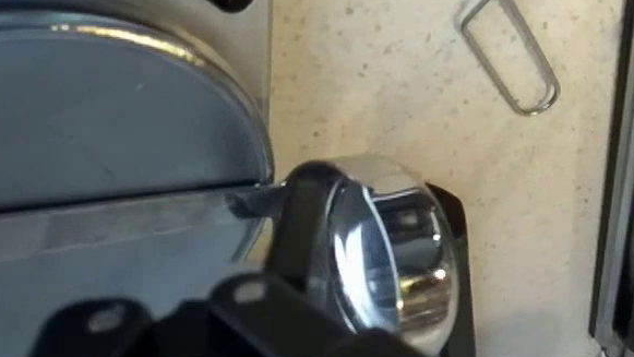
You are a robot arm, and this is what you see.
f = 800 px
the spot at (168,86) depth value (inches) = 8.2
range to the spoon near (9,241) (inches) = 8.6
the spot at (536,185) camera range (inches) = 15.7
depth separation the spot at (96,213) to the spot at (608,13) (inches) = 4.2
the spot at (28,157)/the spot at (492,146) closer to camera = spot at (28,157)
the spoon near (9,241) to the spot at (28,157) straight line (inches) = 1.0
